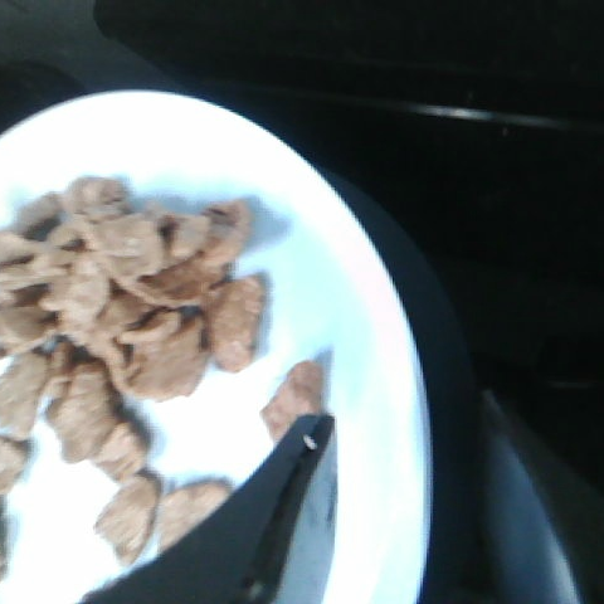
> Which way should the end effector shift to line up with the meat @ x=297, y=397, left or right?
I'm going with left.
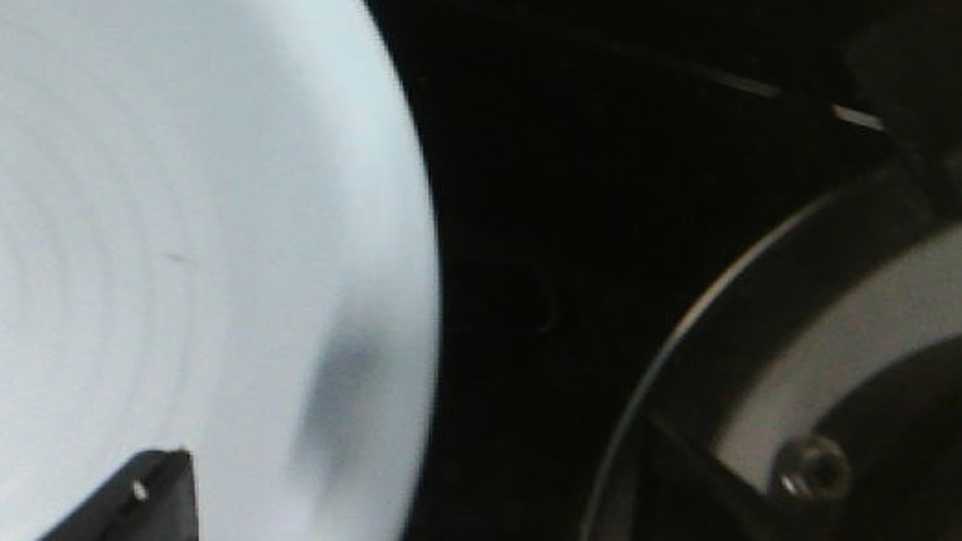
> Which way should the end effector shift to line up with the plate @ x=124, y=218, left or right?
I'm going with left.
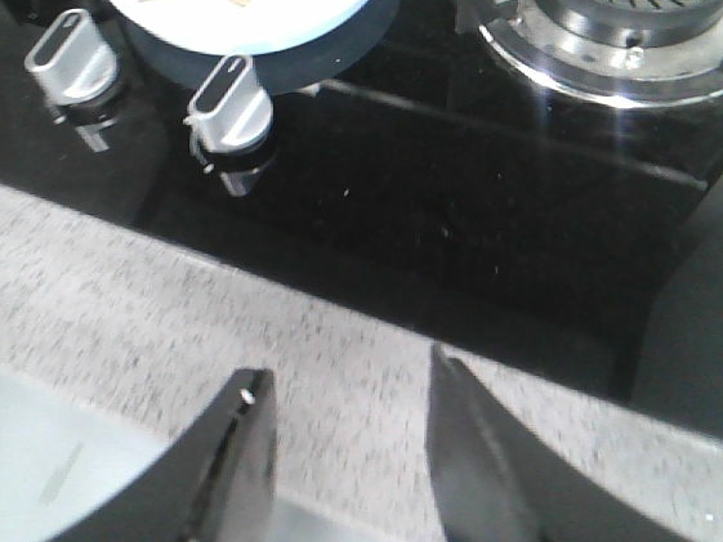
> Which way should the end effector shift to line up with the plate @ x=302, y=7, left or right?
I'm going with left.
